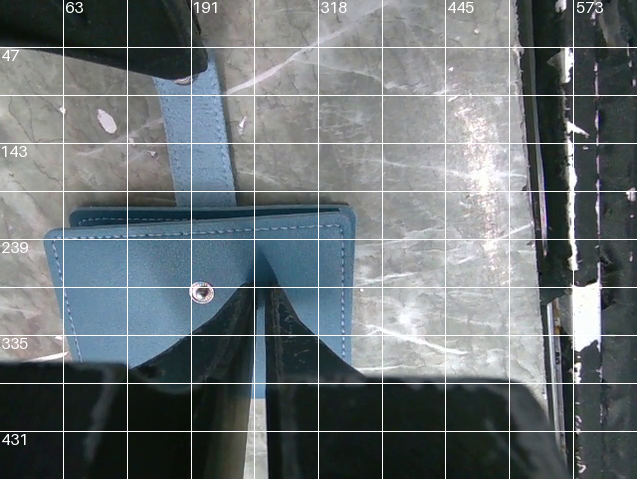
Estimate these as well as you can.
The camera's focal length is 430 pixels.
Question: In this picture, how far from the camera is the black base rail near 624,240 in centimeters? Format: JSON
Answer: {"estimate_cm": 16.0}

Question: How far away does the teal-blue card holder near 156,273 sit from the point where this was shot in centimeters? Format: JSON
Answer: {"estimate_cm": 14.4}

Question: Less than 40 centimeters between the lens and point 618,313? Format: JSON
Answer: {"estimate": true}

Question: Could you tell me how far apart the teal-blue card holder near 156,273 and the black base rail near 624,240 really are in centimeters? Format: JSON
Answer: {"estimate_cm": 16.4}

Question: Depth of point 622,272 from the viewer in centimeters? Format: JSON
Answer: {"estimate_cm": 16.5}

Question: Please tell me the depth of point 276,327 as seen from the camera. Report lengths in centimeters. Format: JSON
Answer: {"estimate_cm": 10.0}

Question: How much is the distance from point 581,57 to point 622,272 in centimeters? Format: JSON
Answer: {"estimate_cm": 7.9}

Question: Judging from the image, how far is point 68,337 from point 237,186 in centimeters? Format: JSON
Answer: {"estimate_cm": 8.4}

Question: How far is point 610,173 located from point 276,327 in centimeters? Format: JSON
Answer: {"estimate_cm": 12.6}

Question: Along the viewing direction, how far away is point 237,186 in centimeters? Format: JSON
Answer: {"estimate_cm": 15.0}

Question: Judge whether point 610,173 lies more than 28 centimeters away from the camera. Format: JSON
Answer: {"estimate": false}

